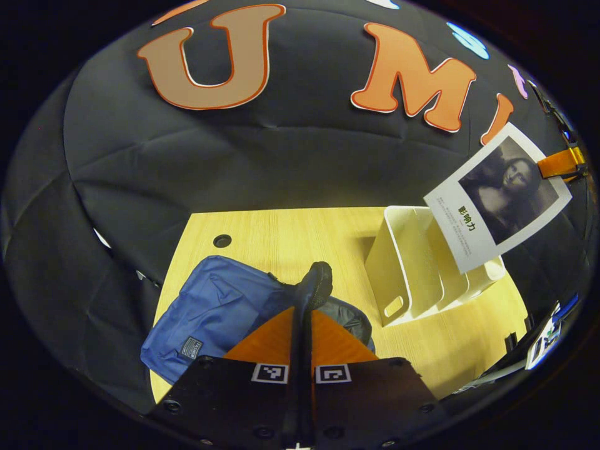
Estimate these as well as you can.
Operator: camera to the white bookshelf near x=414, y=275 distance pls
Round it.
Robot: Looks like 40 cm.
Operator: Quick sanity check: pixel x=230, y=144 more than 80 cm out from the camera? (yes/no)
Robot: No
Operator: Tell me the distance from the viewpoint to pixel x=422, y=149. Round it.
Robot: 47 cm or so.
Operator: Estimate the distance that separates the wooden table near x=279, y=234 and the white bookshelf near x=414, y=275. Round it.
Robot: Best guess: 39 cm.
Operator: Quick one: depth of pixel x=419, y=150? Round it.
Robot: 47 cm.
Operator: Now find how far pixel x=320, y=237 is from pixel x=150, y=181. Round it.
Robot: Straight line: 54 cm.
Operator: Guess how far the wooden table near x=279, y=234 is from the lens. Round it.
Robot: That's 58 cm.
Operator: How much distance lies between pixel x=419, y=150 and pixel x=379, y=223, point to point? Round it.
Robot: My estimate is 30 cm.
